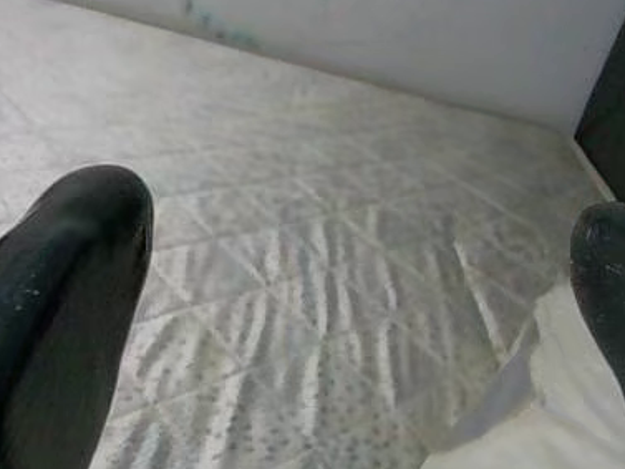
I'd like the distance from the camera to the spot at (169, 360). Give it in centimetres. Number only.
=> 62.8
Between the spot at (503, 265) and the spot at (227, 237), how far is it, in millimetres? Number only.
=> 371
